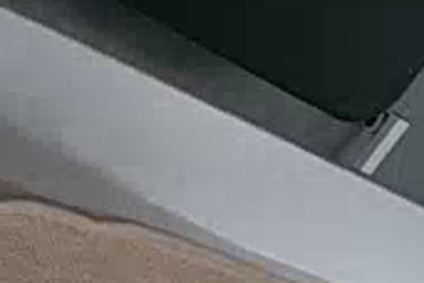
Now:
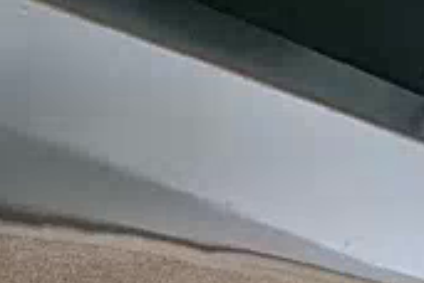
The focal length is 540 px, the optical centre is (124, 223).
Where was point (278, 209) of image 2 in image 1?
[154, 190]
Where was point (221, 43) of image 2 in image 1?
[162, 56]
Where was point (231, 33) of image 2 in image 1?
[172, 48]
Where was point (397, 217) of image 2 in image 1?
[263, 205]
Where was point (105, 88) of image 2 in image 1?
out of view
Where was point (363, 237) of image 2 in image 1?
[232, 222]
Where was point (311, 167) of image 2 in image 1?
[182, 152]
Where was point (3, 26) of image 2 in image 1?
out of view
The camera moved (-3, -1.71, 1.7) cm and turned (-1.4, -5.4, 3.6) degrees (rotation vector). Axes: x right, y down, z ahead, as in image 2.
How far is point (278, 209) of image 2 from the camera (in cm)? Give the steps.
In image 1: (154, 190)
Lens distortion: small
With the camera's turn undone = (154, 190) rotated by (1.4, 5.4, -3.6) degrees = (203, 173)
Parallax in x = 203 - 278 = -75 px
Pixels from centre = 203 - 124 = 79 px
Depth = (focal length × move right - pixels from centre × move ahead) / parallax = (540 × (-3) - 79 × 1.7) / (-75) = (-1620 - 134.3) / (-75) = -1754.3 / (-75) = 23.4 cm
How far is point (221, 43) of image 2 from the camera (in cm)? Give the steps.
In image 1: (162, 56)
Lens distortion: small
With the camera's turn undone = (162, 56) rotated by (1.4, 5.4, -3.6) degrees = (203, 36)
Parallax in x = 203 - 221 = -18 px
Pixels from centre = 203 - 124 = 79 px
Depth = (focal length × move right - pixels from centre × move ahead) / parallax = (540 × (-3) - 79 × 1.7) / (-18) = (-1620 - 134.3) / (-18) = -1754.3 / (-18) = 97.5 cm
